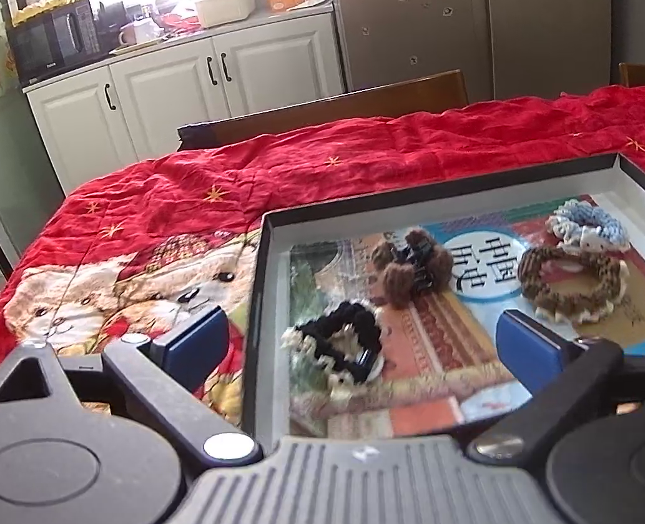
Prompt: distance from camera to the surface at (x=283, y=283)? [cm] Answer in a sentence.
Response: It's roughly 35.2 centimeters from the lens.

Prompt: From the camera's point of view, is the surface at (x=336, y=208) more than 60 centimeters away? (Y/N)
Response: N.

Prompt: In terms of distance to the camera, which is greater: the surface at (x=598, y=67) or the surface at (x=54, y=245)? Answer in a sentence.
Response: I'd go with the surface at (x=598, y=67).

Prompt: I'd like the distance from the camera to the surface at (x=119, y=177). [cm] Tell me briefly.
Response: Close to 57.9 centimeters.

